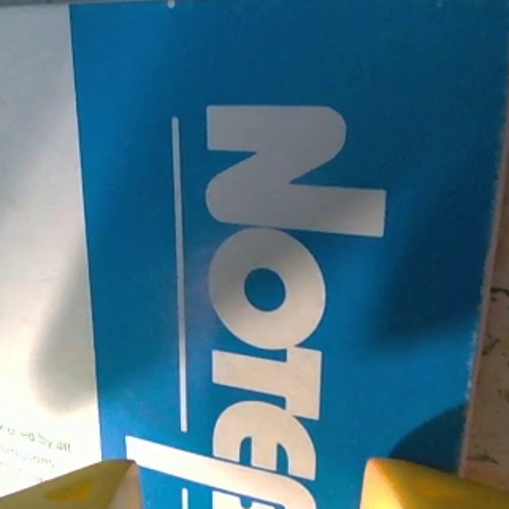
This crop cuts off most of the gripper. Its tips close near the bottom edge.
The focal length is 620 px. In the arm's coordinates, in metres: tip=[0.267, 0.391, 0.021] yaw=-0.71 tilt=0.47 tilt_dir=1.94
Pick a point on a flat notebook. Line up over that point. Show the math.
Flat notebook: pixel (289, 224)
Going straight down, the gripper lands at: (269, 467)
Gap right in the picture ≈ 0.004 m
Gap up in the picture ≈ 0.040 m
Picture right, in the arm's axes = (cos(yaw), sin(yaw)) = (cos(-0.71), sin(-0.71)) = (0.758, -0.652)
Picture up, in the arm's axes = (-sin(yaw), cos(yaw)) = (0.652, 0.758)
Move = gap right × picture right + gap up × picture up = 0.004 × (0.758, -0.652) + 0.040 × (0.652, 0.758) = (0.029, 0.028) m
Target = tip + move = (0.267, 0.391) + (0.029, 0.028) = (0.296, 0.419) m
Length of the move = √(0.029² + 0.028²) = 0.040 m
Lined up before moving (within 0.02 m)? 0.040 ≥ 0.02, so no
